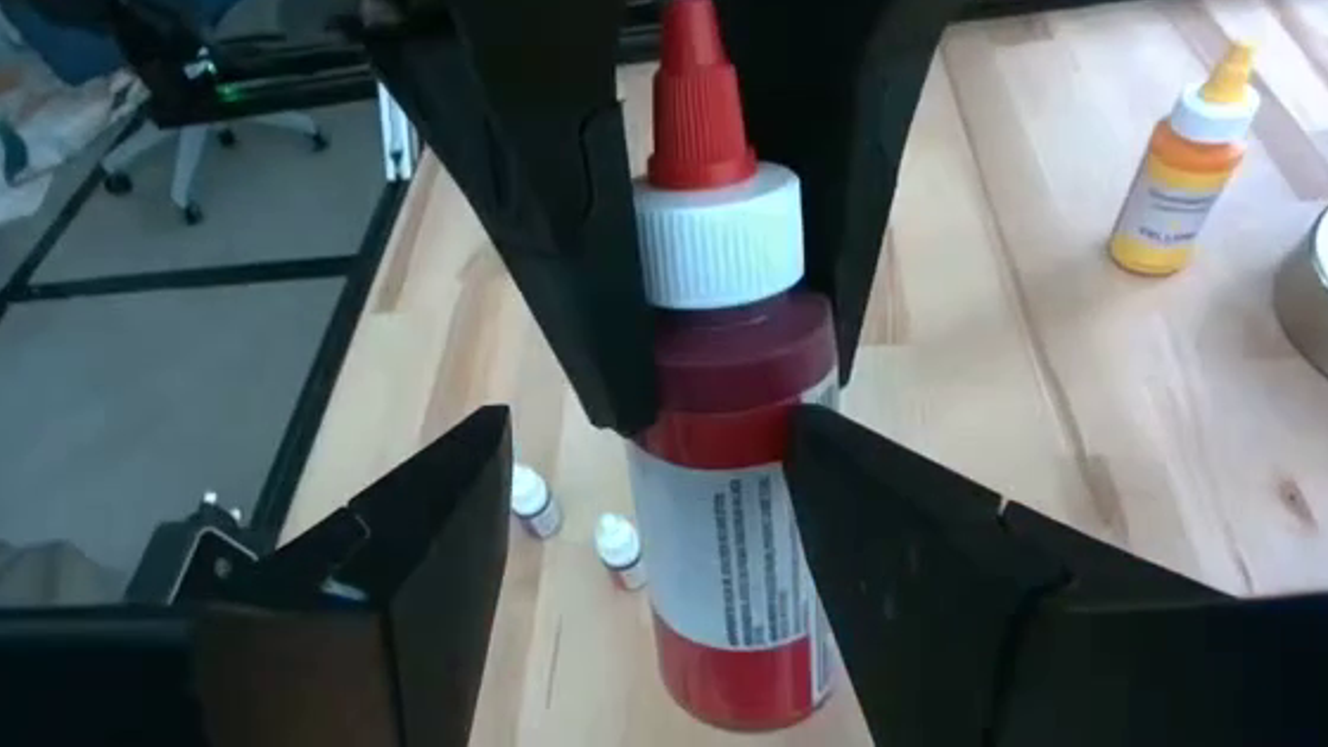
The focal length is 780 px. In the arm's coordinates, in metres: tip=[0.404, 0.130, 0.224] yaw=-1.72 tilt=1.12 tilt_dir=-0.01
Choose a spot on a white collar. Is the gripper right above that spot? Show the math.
White collar: pixel (722, 245)
Spot straight below the gripper: (676, 471)
Offset right in the image ≈ 0.013 m
Offset up in the image ≈ 0.017 m
Image right, in the arm's axes = (cos(yaw), sin(yaw)) = (cos(-1.72), sin(-1.72)) = (-0.149, -0.989)
Image up, in the arm's axes = (-sin(yaw), cos(yaw)) = (0.989, -0.149)
Move = offset right × image right + offset up × image up = 0.013 × (-0.149, -0.989) + 0.017 × (0.989, -0.149) = (0.015, -0.015) m
Target = tip + move = (0.404, 0.130) + (0.015, -0.015) = (0.419, 0.115) m
Distance to move = √(0.015² + (-0.015)²) = 0.021 m
Lined up (within 0.02 m)? 0.021 ≥ 0.02, so no
